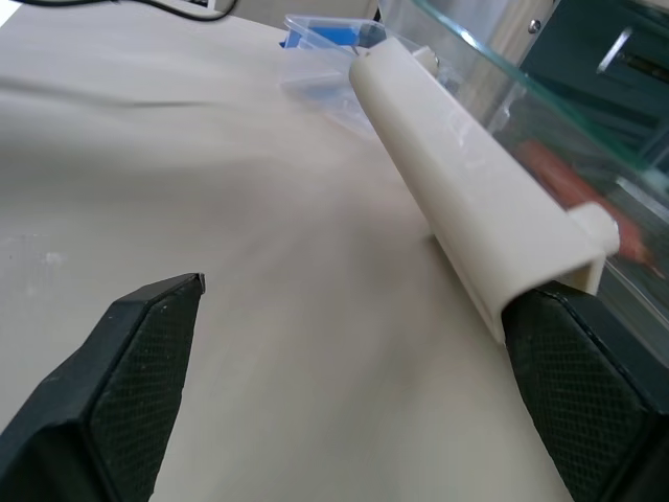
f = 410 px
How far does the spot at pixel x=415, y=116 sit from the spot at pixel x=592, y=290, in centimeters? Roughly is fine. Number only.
7
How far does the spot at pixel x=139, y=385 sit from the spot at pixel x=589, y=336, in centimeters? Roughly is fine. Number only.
7
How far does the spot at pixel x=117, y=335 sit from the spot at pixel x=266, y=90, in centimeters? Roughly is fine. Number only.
43
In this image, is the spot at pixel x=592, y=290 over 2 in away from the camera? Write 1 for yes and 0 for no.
1
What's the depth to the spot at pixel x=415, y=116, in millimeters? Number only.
131
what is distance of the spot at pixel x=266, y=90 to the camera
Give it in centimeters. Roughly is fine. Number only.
46
